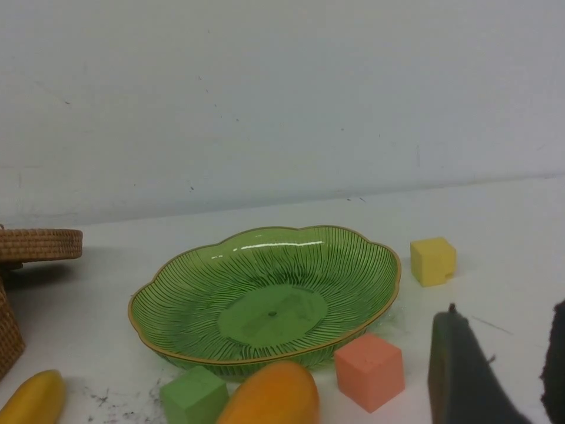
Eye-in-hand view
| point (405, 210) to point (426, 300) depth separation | 8.4 in |
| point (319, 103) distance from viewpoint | 29.3 in |
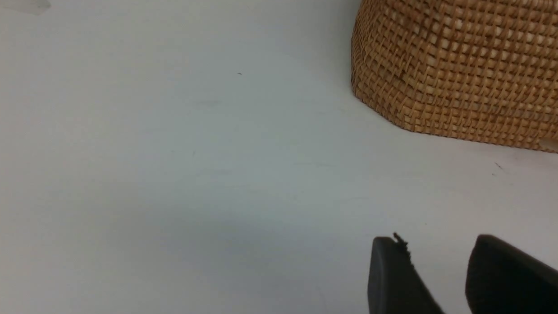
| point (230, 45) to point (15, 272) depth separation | 7.1 in |
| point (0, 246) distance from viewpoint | 8.2 in |
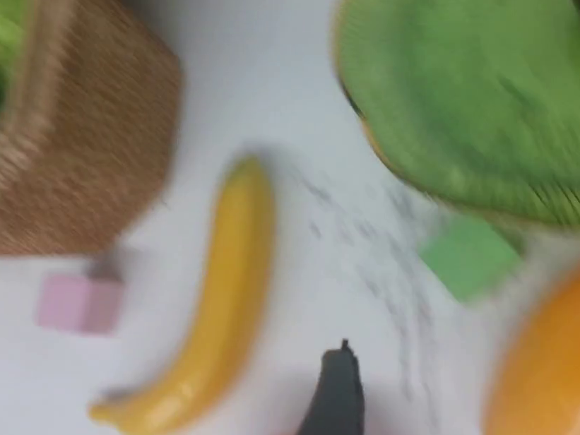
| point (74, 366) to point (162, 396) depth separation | 2.8 in |
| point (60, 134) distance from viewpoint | 12.7 in |
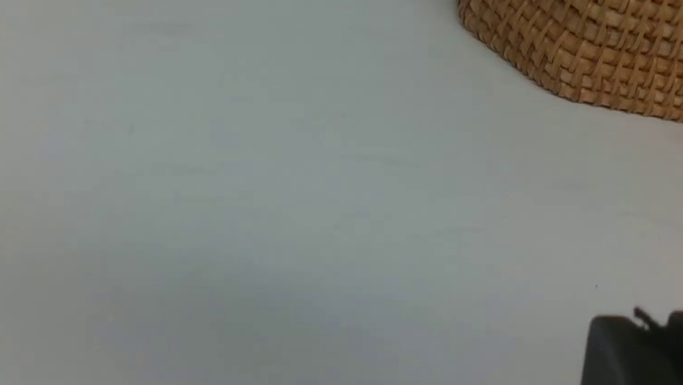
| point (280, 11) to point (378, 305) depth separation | 3.4 in |
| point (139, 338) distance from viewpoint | 8.6 in |
